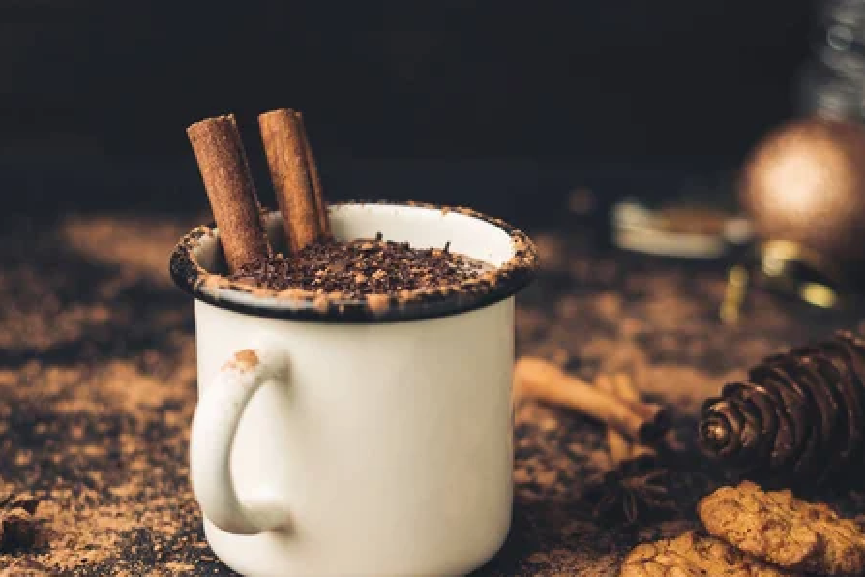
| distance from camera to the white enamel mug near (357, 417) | 51 cm. |
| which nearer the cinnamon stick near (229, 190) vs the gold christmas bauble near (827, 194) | The cinnamon stick. |
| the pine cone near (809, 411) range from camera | 58 cm. |
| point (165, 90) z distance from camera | 89 cm. |
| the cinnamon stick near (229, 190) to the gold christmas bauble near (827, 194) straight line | 27 cm. |
